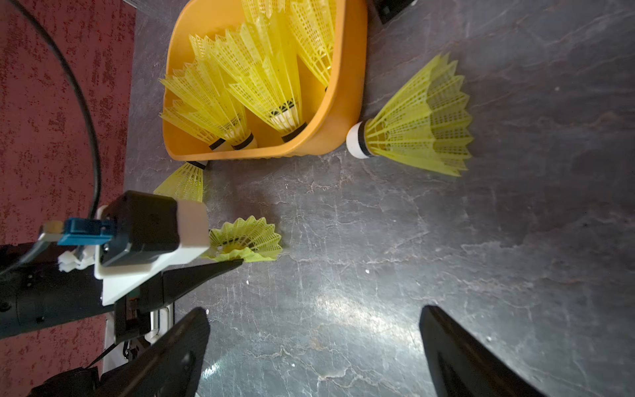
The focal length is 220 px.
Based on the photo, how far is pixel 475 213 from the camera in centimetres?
14.4

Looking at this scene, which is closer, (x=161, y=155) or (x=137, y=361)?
(x=137, y=361)

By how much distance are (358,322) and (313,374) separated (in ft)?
0.24

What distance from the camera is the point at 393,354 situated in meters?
0.17

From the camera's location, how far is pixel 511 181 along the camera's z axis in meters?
0.14

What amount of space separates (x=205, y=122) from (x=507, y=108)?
236 mm

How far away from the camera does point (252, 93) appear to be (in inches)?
6.68

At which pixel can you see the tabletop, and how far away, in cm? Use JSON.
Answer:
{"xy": [481, 275], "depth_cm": 14.1}

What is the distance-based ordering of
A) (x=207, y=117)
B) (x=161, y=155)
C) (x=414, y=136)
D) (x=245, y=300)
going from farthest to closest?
(x=161, y=155) > (x=245, y=300) > (x=207, y=117) > (x=414, y=136)

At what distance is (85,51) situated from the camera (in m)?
0.53

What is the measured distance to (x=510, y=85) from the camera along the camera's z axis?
0.447 ft

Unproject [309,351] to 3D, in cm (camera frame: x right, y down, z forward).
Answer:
(-0.4, 14.1, 21.3)

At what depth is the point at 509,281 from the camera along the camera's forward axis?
13.3 centimetres

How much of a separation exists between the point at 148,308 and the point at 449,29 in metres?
0.29

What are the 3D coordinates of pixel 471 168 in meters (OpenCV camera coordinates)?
(0.104, -0.015, 0.146)

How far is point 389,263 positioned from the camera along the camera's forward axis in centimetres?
17.4

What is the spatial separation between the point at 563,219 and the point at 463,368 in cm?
11.3

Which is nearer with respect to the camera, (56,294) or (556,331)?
(556,331)
